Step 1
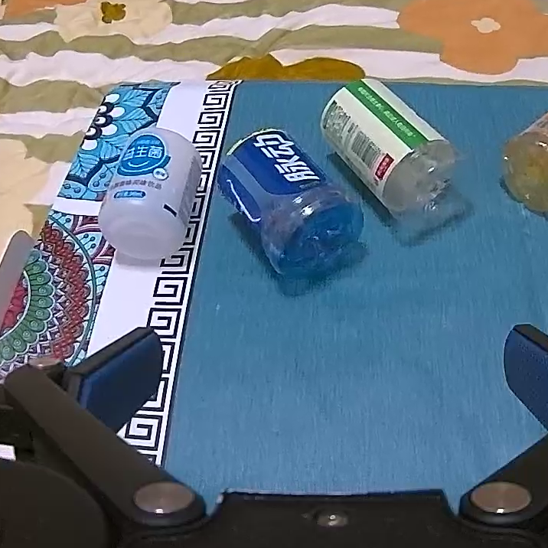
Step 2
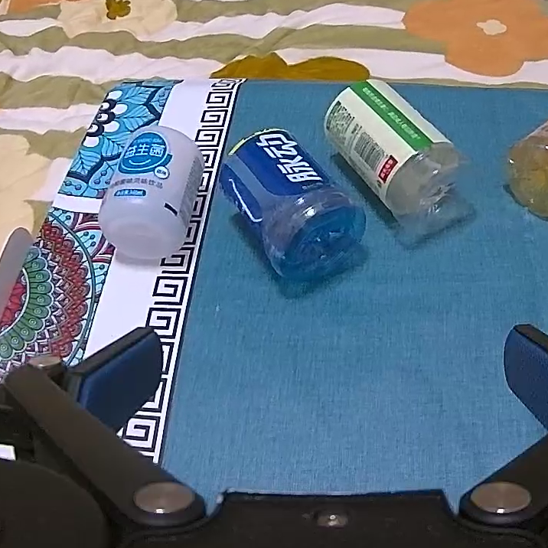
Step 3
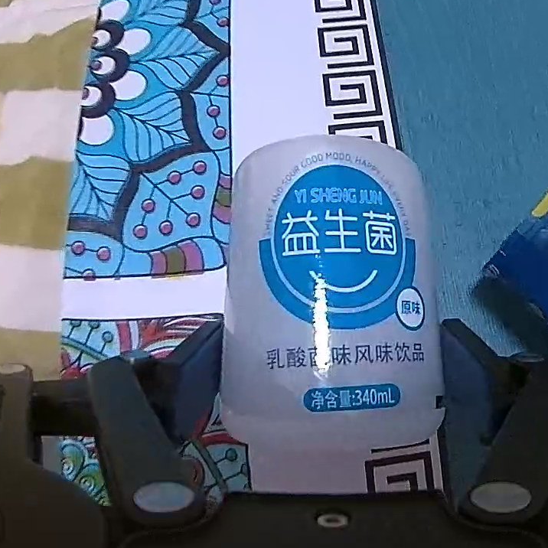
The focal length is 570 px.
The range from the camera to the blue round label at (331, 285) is 126 millimeters.
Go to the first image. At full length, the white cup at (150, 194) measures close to 96 millimeters.
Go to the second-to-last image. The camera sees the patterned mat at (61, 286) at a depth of 364 millimeters.
